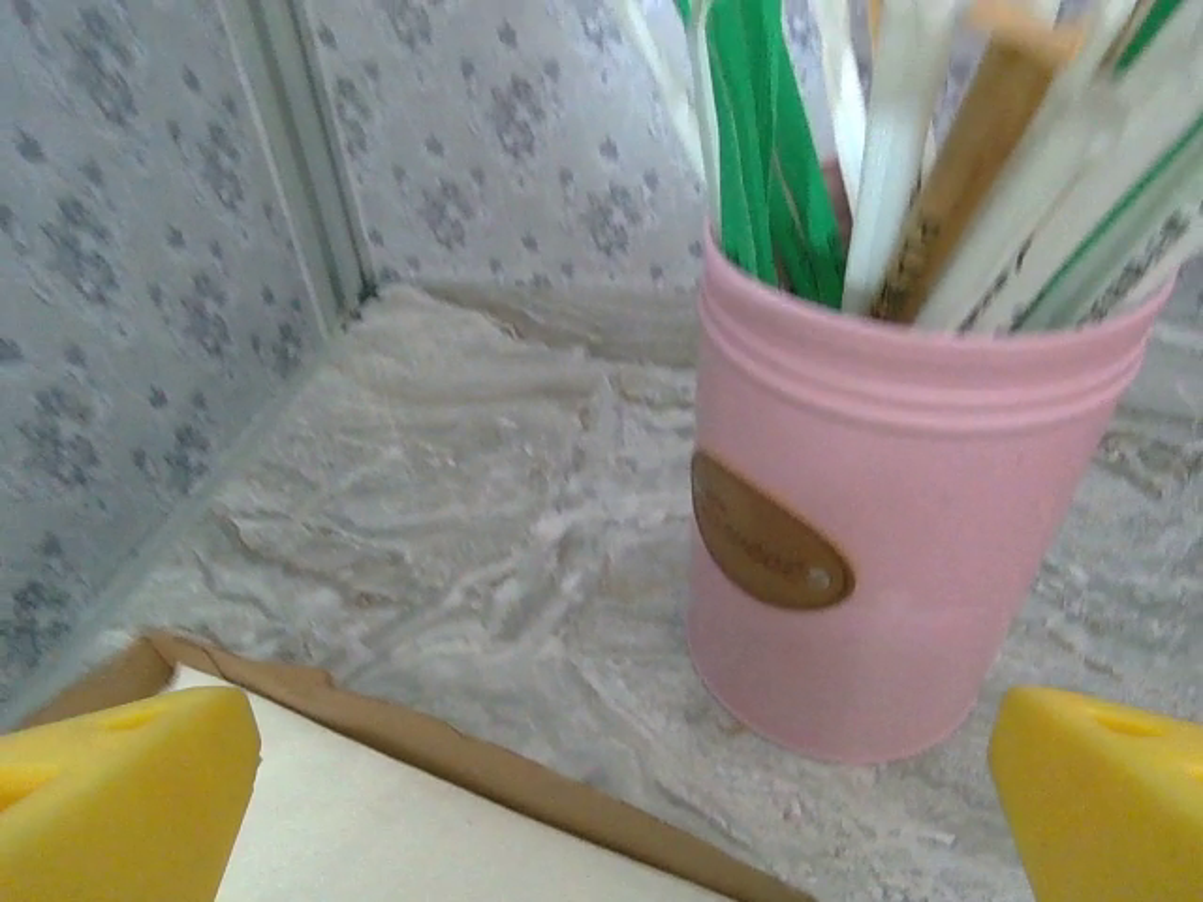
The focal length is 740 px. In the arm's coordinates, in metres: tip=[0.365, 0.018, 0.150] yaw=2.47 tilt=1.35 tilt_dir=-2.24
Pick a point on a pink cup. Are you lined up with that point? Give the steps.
Pink cup: pixel (903, 545)
Spot straight below the gripper: below the picture
Error right in the picture: about 0.066 m
Error up in the picture: about 0.070 m
Picture right, in the arm's axes = (cos(yaw), sin(yaw)) = (cos(2.47), sin(2.47)) = (-0.783, 0.622)
Picture up, in the arm's axes = (-sin(yaw), cos(yaw)) = (-0.622, -0.783)
Move = error right * picture right + error up * picture up = 0.066 * (-0.783, 0.622) + 0.070 * (-0.622, -0.783) = (-0.095, -0.014) m
Target = tip + move = (0.365, 0.018) + (-0.095, -0.014) = (0.270, 0.004) m
Length of the move = sqrt((-0.095)^2 + (-0.014)^2) = 0.096 m
Lined up (within 0.02 m)? 0.096 >= 0.02, so no
